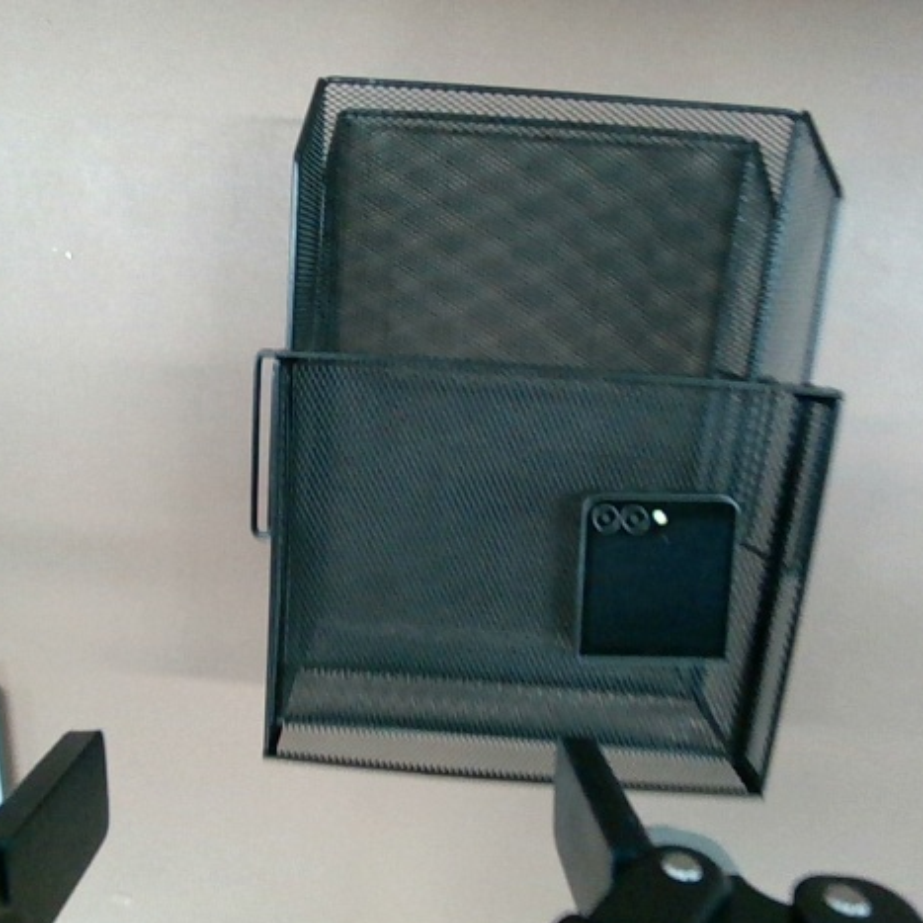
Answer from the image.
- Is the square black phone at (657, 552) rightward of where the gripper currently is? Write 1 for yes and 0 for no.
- 1
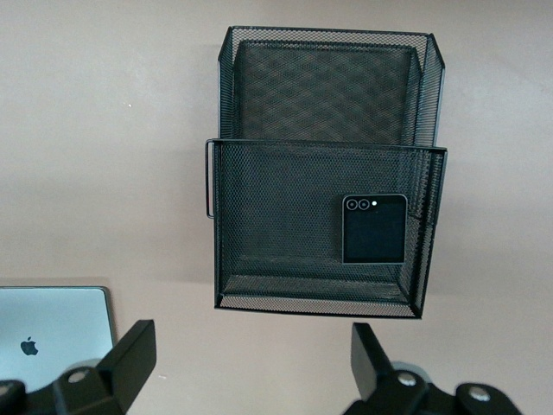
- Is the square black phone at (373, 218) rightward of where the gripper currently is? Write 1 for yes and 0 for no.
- 1
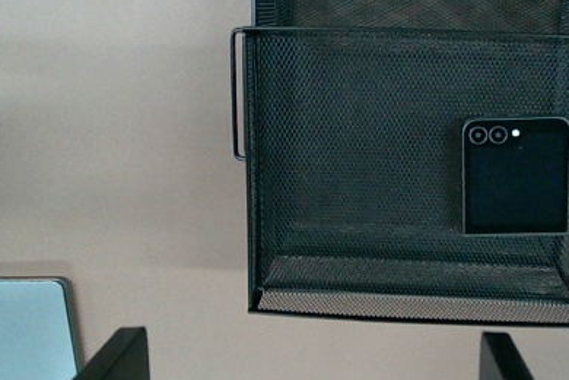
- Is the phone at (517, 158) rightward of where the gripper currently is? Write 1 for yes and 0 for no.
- 1
